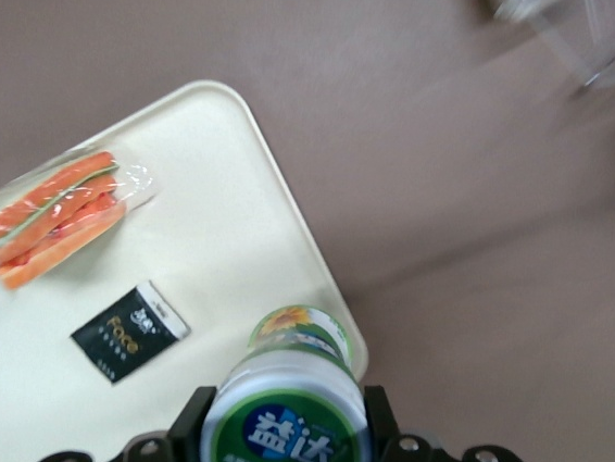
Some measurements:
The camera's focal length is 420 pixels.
> I'm about to grab the black packet near column 130, row 331. How wide is it in metres? Roughly is fine.
0.05 m
> Can u tell how long the black packet near column 130, row 331 is
[metres] Roughly is fine.
0.07 m
> Which one's further back, the black packet near column 130, row 331 or the green gum near column 288, row 432?
the black packet
